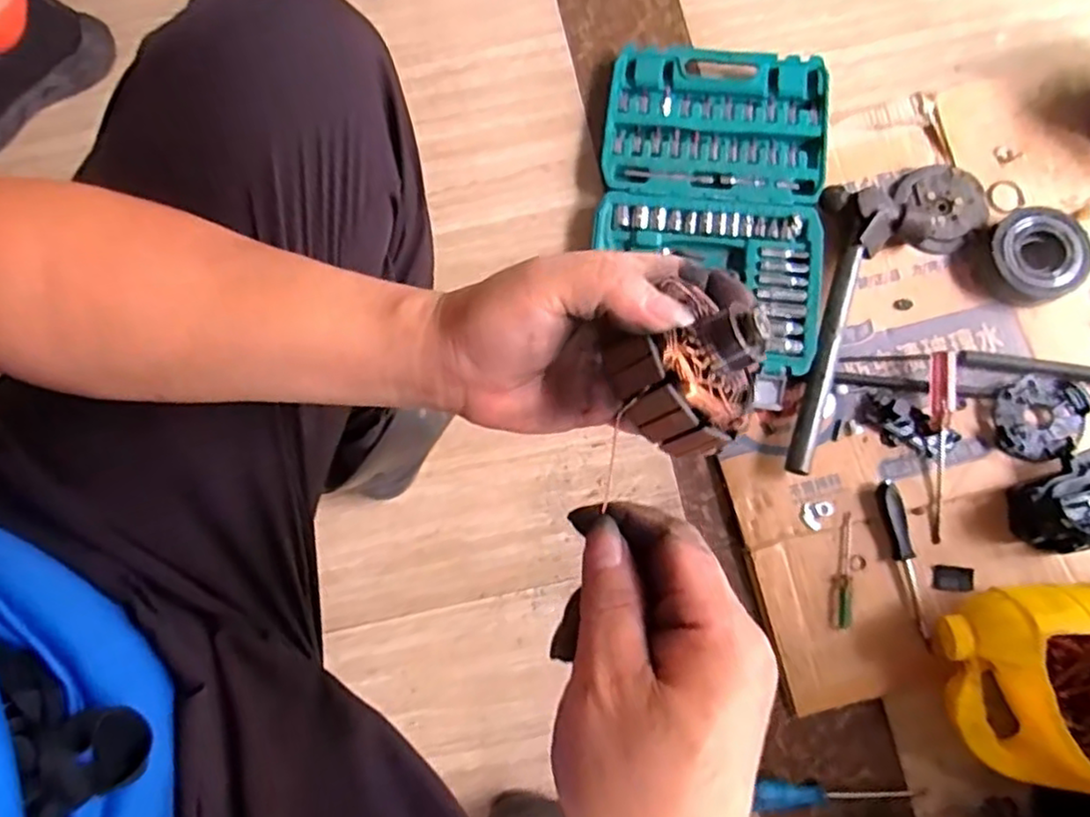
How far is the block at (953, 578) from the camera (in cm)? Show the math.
Opposite edges: (931, 577), (974, 580)
Physical size across the line of sight ≈ 4.4 cm
Size in pixels = √((974 - 931)² + (580 - 577)²) = 43 px
Focal length ≈ 680 px
Distance = focal length · physical size / size in pixels = 680 · 4.4 / 43 = 69.6 cm
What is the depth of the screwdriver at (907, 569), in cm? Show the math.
Opposite edges: (882, 480), (930, 642)
Physical size across the line of sight ≈ 17.1 cm
Size in pixels = √((930 - 882)² + (642 - 480)²) = 169 px
Distance = focal length · physical size / size in pixels = 680 · 17.1 / 169 = 68.8 cm
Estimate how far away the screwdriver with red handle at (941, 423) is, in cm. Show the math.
Opposite edges: (940, 351), (940, 541)
Physical size across the line of sight ≈ 19.9 cm
Size in pixels = 541 - 351 = 190 px
Distance = focal length · physical size / size in pixels = 680 · 19.9 / 190 = 71.2 cm
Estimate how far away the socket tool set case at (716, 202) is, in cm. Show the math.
Opposite edges: (768, 52), (768, 374)
Physical size across the line of sight ≈ 37.4 cm
Size in pixels = 374 - 52 = 322 px
Distance = focal length · physical size / size in pixels = 680 · 37.4 / 322 = 79.0 cm
